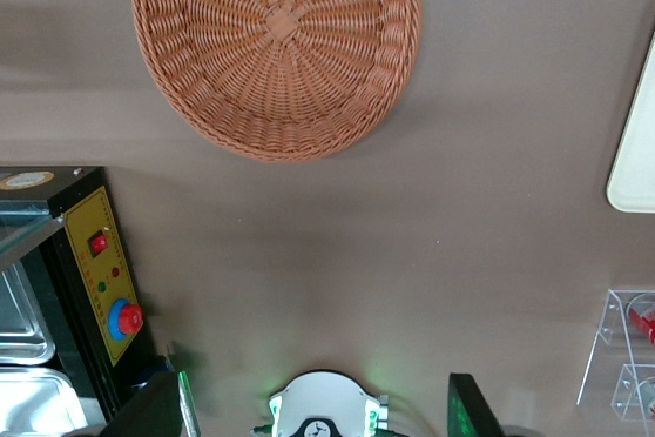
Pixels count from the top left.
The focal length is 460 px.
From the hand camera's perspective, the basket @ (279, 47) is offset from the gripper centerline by 20 cm up.
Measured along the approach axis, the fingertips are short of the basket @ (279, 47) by 39 cm.
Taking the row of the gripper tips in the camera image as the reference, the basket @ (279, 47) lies above it.
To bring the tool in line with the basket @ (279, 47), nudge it left.
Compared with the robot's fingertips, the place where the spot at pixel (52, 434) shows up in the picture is lower.
